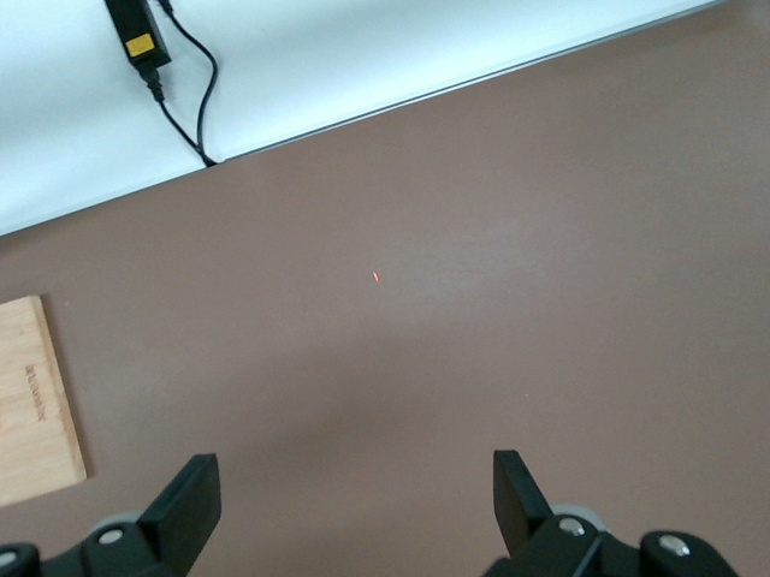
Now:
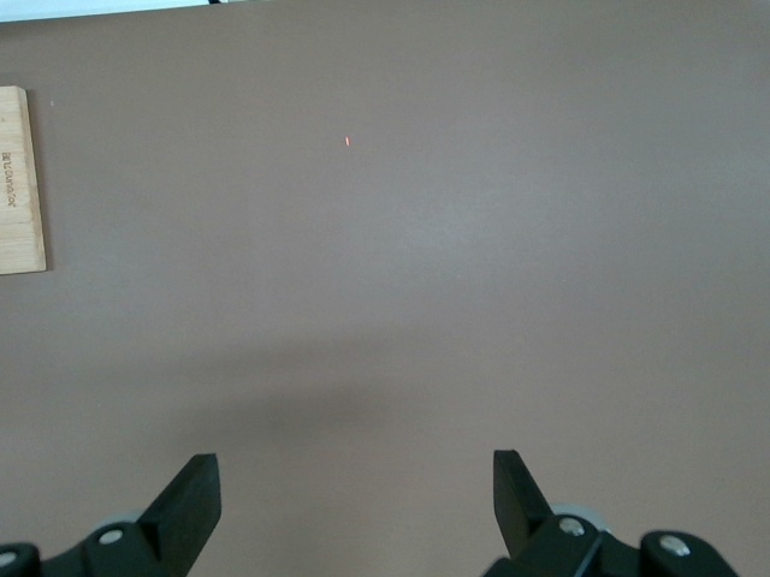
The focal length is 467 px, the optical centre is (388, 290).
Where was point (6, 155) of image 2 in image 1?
[29, 368]
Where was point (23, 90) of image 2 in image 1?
[37, 297]
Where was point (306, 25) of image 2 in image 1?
[308, 167]
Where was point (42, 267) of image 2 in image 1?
[83, 477]
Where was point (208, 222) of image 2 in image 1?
[247, 393]
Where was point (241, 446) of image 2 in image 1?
out of view
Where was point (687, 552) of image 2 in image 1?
on the gripper
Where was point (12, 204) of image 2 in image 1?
[42, 419]
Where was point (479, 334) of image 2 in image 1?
[565, 455]
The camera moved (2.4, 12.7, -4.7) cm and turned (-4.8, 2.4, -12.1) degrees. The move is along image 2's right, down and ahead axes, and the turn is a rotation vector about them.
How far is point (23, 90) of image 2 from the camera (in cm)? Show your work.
Match in image 1: (37, 297)
Lens distortion: small
With the camera's turn undone = (37, 297) rotated by (4.8, -2.4, 12.1) degrees = (13, 179)
Disparity in y = 179 - 90 = 89 px
Pixels from centre = 179 - 290 = -111 px
Depth = (focal length * move down - pixels from centre * move ahead) / disparity = (467 * 12.7 - (-111) * (-4.7)) / 89 = (5930.9 - 521.7) / 89 = 5409.2 / 89 = 60.8 cm
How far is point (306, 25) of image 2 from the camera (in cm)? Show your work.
Match in image 1: (308, 167)
Lens distortion: small
With the camera's turn undone = (308, 167) rotated by (4.8, -2.4, 12.1) degrees = (318, 107)
Disparity in y = 107 - 25 = 82 px
Pixels from centre = 107 - 290 = -183 px
Depth = (focal length * move down - pixels from centre * move ahead) / disparity = (467 * 12.7 - (-183) * (-4.7)) / 82 = (5930.9 - 860.1) / 82 = 5070.8 / 82 = 61.8 cm
